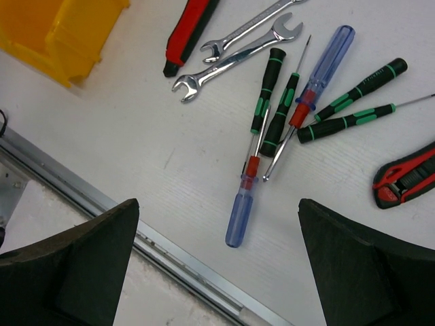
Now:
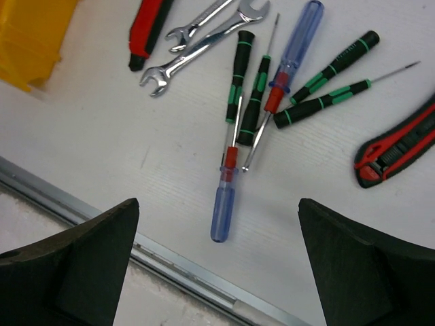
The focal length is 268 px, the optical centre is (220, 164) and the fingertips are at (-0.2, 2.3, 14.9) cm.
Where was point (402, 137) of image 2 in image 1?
[423, 162]
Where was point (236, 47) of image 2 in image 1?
[267, 63]
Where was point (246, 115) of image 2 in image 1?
[271, 128]
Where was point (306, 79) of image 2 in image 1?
[332, 99]
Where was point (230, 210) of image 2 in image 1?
[246, 217]
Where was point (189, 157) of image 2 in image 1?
[211, 163]
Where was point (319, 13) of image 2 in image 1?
[350, 37]
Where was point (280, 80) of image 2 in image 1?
[307, 97]
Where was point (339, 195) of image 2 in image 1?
[355, 214]
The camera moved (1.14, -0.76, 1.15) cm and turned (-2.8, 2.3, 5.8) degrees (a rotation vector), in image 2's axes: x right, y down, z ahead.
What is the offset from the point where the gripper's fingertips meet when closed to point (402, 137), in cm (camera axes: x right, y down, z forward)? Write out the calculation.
Match in image 1: (423, 162)
Lens distortion: small
Corrected for the turn = (423, 162) rotated by (2.8, -2.3, -5.8) degrees = (405, 130)
Parallax in y = 130 - 137 = -7 px, too small to triangulate
Depth ~ 23.9 cm
Right of the camera ~ 16.4 cm
Down from the camera ~ -2.5 cm
Offset = (right, down, depth) - fingertips = (16.4, -2.5, 23.9) - (-0.2, 2.3, 14.9) = (16.6, -4.8, 9.0) cm
Between the fingers? no
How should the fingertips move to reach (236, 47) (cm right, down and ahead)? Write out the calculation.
Match in image 1: (267, 63)
Lens distortion: small
Corrected for the turn = (267, 63) rotated by (2.8, -2.3, -5.8) degrees = (246, 45)
Parallax in x = 246 - 236 = 10 px
Pixels from centre = 246 - 220 = 26 px
Depth = (focal length * move right - pixels from centre * move ahead) / parallax = (268 * 1.14 - 26 * 1.15) / 10 = (305.52 - 29.9) / 10 = 275.62 / 10 = 27.6 cm
Right of the camera = (x - centre x) * depth / focal length = (236 - 220) * 27.6 / 268 = 1.6 cm
Down from the camera = (y - centre y) * depth / focal length = (47 - 164) * 27.6 / 268 = -12.0 cm
Offset = (right, down, depth) - fingertips = (1.6, -12.0, 27.6) - (-0.2, 2.3, 14.9) = (1.8, -14.3, 12.7) cm
Between the fingers? no
